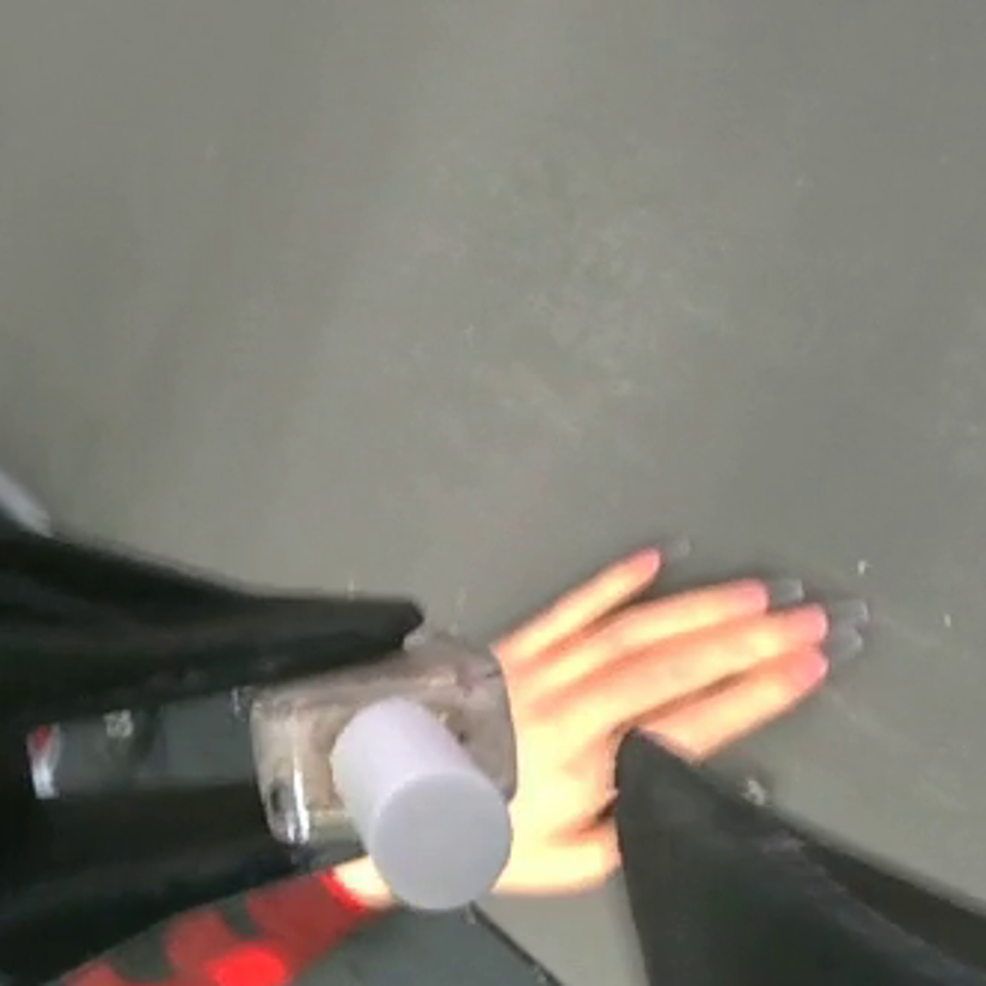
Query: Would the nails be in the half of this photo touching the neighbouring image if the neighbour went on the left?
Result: no
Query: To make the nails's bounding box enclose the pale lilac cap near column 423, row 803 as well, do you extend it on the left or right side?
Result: left
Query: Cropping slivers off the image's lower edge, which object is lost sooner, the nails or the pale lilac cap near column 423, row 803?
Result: the pale lilac cap
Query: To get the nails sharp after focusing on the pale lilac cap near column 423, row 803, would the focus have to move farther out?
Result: yes
